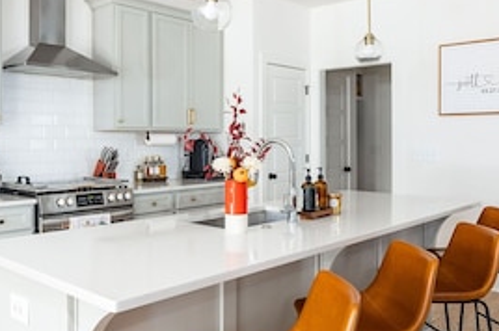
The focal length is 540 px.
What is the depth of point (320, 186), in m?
2.703
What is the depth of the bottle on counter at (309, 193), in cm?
263.1
